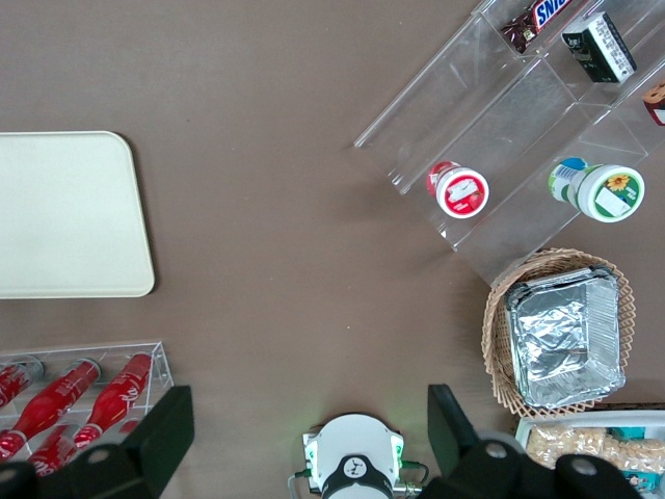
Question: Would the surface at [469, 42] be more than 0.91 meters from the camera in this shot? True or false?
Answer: False

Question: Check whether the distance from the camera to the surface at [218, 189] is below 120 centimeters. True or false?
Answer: True

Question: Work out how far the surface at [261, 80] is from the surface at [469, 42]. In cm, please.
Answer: 28.2 centimeters or so.

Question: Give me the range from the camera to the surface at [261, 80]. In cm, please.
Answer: That's 56.8 centimeters.

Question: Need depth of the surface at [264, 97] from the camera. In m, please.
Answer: 0.574 meters, roughly.

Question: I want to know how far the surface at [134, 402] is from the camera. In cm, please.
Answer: The camera is 62.3 centimeters from the surface at [134, 402].

